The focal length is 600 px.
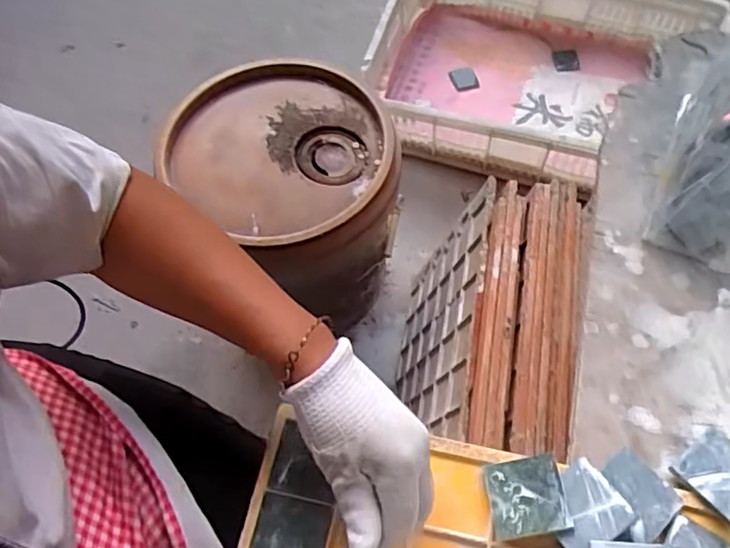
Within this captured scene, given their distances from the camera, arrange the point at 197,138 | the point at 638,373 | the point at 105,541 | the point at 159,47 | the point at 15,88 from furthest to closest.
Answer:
the point at 15,88 > the point at 159,47 > the point at 197,138 > the point at 638,373 > the point at 105,541

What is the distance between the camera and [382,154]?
71.8cm

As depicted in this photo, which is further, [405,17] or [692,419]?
[405,17]

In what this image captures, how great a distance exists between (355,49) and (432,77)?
0.209 m

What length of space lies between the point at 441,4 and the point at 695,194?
0.774m

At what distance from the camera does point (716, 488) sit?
401 millimetres

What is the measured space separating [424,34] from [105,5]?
0.625m

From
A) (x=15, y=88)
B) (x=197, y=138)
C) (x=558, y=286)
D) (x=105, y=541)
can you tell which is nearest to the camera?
(x=105, y=541)

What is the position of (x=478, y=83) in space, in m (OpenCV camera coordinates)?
(0.208, -0.348, 1.101)

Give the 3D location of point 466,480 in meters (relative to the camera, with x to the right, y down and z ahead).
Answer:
(0.072, 0.146, 0.427)

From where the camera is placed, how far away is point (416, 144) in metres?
1.062

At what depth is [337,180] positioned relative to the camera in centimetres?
71.0

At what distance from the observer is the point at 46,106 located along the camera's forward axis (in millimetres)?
1313

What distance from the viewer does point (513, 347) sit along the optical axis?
2.086 feet

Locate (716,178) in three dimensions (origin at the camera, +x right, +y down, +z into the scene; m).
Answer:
(0.255, -0.069, 0.437)

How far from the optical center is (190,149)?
0.713m

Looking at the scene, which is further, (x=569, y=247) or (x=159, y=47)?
(x=159, y=47)

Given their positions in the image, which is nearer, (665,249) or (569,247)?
(665,249)

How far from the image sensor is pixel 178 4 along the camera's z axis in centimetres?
113.5

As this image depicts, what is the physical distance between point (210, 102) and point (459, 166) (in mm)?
500

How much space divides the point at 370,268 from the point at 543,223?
0.267m

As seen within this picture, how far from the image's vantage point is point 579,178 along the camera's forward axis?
100.3 centimetres

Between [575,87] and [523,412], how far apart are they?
0.723 m
